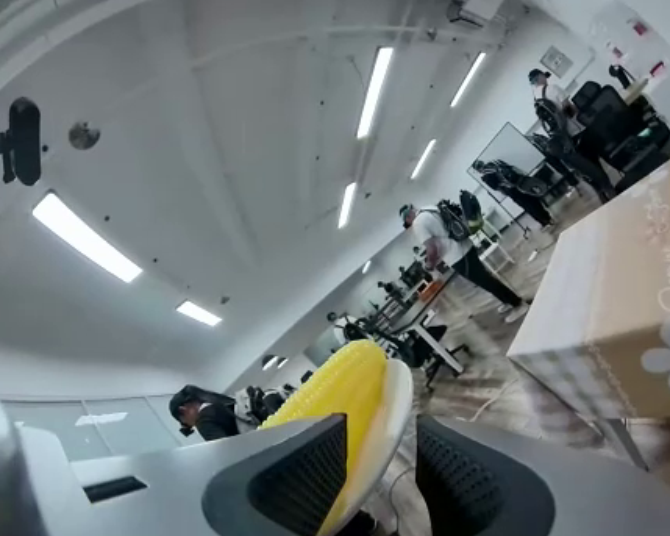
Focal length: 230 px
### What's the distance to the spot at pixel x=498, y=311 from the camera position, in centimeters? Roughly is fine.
Approx. 227 centimeters

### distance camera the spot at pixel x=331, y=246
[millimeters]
Approx. 5589 millimeters

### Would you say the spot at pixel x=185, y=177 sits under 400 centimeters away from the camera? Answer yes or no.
Yes

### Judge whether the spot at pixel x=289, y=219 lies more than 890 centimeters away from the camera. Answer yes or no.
No

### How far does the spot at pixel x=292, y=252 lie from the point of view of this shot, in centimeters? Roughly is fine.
Approx. 547 centimeters

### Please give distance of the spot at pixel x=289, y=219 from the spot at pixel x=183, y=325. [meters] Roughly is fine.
Approx. 2.99 meters

